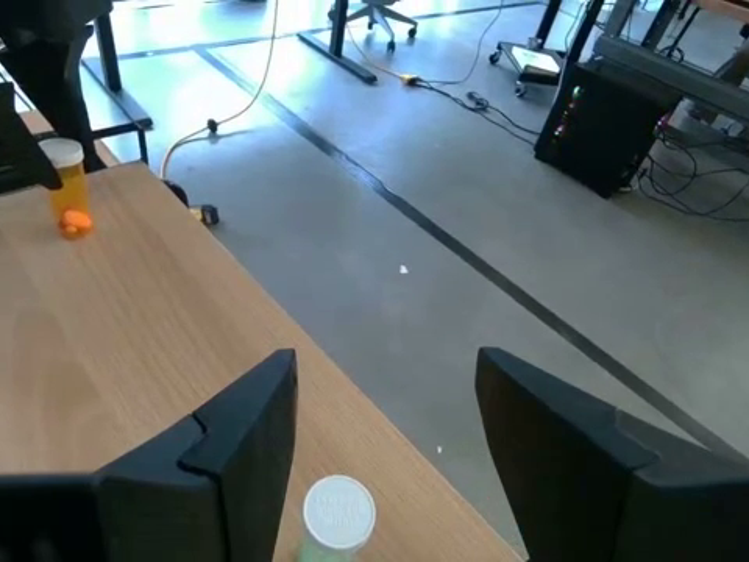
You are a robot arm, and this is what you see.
(1) How far are you from the white cap at pixel x=339, y=506? Measure from the fingertips. Report lengths in m.
Solution: 0.096 meters.
(2) How far are you from the yellow bottle at pixel x=64, y=150? Measure from the fingertips. Report lengths in m.
Solution: 0.292 meters.
